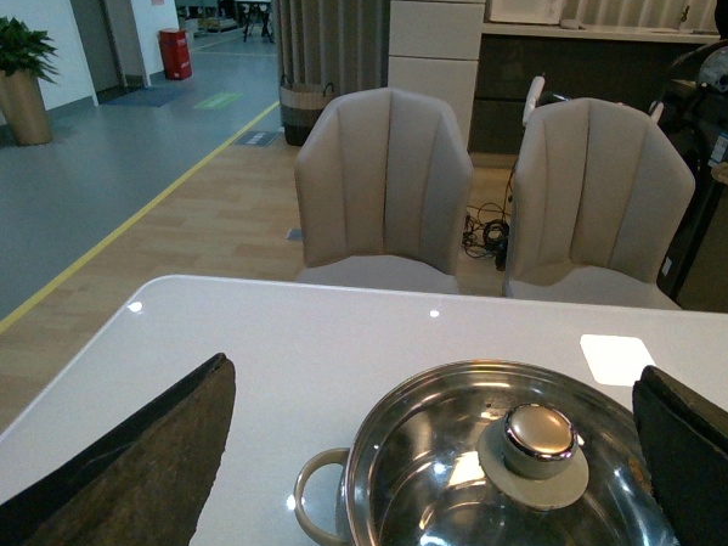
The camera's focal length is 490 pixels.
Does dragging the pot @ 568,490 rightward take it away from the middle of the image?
yes
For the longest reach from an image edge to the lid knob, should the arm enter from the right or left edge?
left
